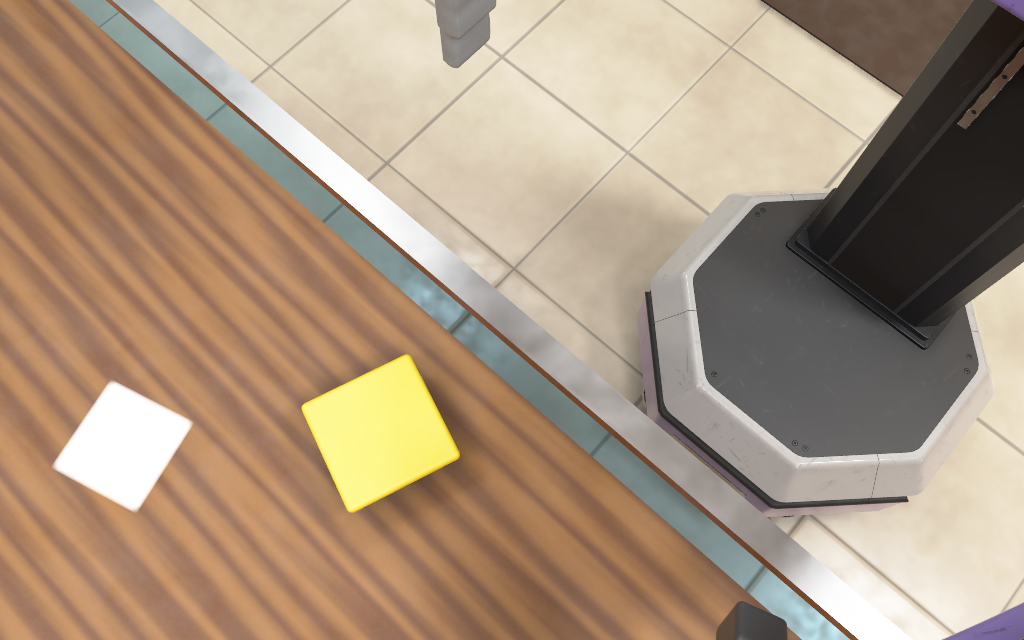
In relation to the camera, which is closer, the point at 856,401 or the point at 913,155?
the point at 913,155

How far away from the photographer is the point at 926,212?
3.522 ft

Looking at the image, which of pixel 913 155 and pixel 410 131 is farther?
pixel 410 131

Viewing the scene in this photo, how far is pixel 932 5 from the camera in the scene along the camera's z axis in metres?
1.78

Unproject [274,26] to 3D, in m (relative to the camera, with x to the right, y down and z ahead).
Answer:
(-0.472, -0.584, 1.762)

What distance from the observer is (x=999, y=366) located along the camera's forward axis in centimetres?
152.8

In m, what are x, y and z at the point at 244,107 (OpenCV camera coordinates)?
(-0.222, -0.177, 0.737)

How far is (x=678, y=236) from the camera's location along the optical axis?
5.279ft

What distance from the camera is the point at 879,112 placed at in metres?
1.70

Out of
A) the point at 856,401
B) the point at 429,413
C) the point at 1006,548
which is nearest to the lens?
the point at 429,413

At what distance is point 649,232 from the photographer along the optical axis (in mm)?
1612

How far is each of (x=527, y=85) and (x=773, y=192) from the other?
0.56m

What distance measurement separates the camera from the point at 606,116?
5.561 feet

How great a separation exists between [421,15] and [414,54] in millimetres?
94

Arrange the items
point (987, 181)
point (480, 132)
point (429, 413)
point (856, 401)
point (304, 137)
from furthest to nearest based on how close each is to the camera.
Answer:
1. point (480, 132)
2. point (856, 401)
3. point (987, 181)
4. point (304, 137)
5. point (429, 413)

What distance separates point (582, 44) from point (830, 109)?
49.6cm

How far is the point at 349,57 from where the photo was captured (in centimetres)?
173.8

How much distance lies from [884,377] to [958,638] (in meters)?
1.04

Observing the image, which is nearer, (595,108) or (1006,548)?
(1006,548)

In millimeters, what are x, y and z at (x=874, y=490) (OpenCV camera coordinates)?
(514, 242, 1255)

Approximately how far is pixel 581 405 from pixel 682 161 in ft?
3.61

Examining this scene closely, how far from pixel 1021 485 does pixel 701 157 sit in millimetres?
781

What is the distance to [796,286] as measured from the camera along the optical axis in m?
1.31
